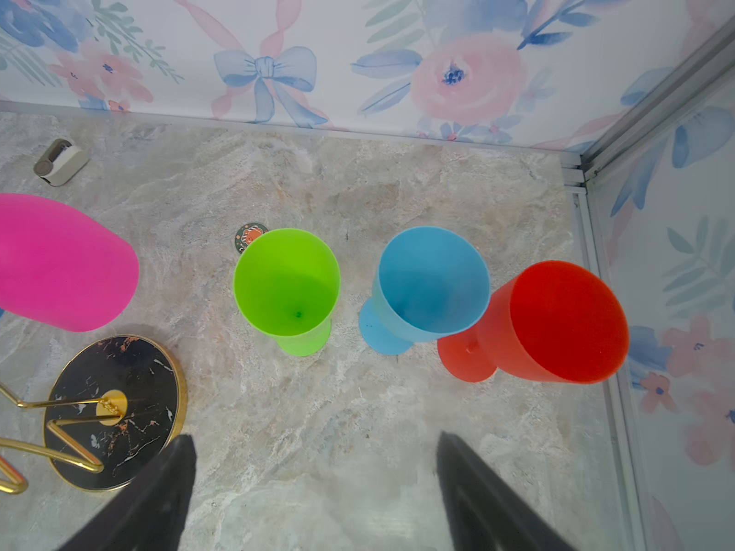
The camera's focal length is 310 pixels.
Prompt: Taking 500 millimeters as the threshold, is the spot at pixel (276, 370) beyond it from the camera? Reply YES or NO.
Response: NO

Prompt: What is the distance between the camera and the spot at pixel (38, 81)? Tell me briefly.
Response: I'd estimate 410 millimeters.

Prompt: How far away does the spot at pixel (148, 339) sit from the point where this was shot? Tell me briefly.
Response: Somewhere near 349 millimeters.

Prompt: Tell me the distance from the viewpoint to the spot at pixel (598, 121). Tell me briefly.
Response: 494 millimeters.

